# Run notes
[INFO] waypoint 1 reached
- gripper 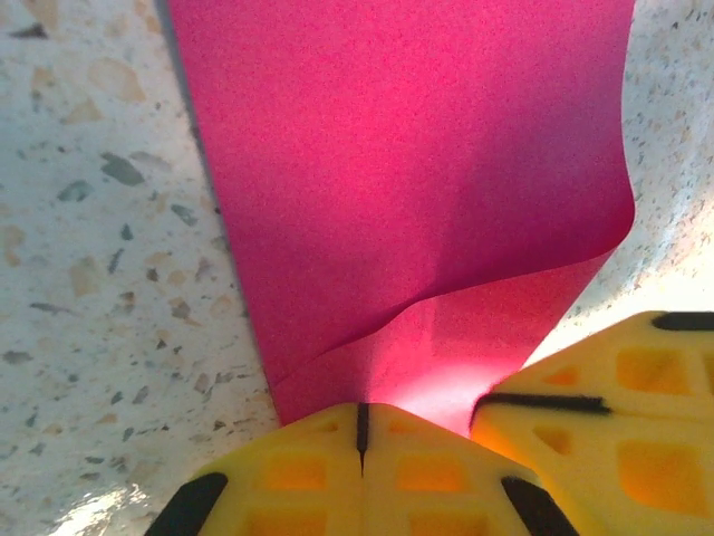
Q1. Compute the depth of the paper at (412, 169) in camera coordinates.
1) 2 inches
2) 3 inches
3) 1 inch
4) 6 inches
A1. 2) 3 inches

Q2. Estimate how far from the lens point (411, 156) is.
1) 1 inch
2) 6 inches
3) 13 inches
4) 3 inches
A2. 4) 3 inches

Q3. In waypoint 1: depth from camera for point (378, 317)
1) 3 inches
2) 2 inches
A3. 1) 3 inches

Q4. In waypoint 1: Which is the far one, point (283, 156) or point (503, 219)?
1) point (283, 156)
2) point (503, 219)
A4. 2) point (503, 219)

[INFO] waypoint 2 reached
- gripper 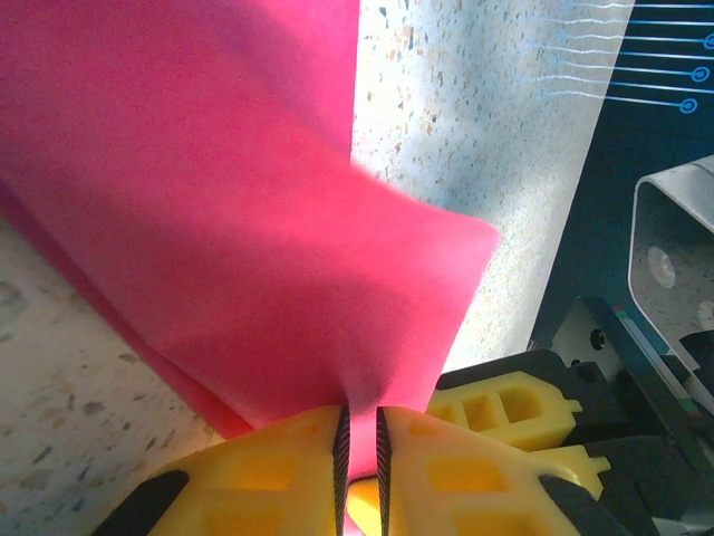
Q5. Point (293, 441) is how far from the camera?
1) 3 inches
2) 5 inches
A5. 1) 3 inches

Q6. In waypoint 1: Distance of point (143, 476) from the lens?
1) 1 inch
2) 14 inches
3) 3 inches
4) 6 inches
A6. 3) 3 inches

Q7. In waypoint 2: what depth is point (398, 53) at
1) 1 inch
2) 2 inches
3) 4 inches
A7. 3) 4 inches

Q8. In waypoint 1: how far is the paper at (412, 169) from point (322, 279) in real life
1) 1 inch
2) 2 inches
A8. 1) 1 inch

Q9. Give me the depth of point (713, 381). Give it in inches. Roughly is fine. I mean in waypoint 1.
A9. 3 inches

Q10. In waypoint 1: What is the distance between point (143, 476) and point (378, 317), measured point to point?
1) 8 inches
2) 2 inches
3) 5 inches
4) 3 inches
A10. 2) 2 inches

